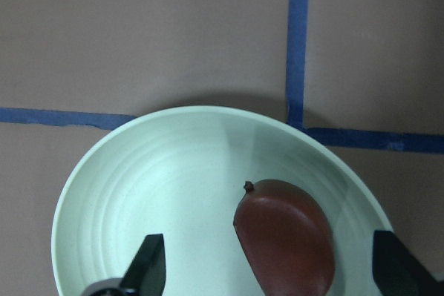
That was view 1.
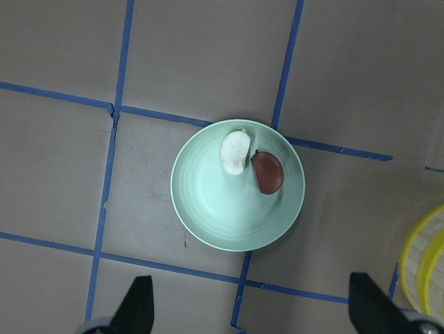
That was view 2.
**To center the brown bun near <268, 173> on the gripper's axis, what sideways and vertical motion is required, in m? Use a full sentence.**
To point right at the brown bun near <268, 173>, I need to shift 0.049 m right and 0.016 m up.

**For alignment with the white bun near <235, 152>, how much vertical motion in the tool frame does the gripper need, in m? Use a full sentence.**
In the tool frame, the up-or-down offset from the tool line to the white bun near <235, 152> is 0.045 m up.

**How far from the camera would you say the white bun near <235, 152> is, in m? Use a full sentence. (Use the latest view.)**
Looking through the camera, the white bun near <235, 152> is about 0.458 m away.

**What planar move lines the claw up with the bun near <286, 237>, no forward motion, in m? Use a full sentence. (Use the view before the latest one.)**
The in-plane displacement between the gripper axis and the bun near <286, 237> amounts to 0.010 m right and 0.002 m up.

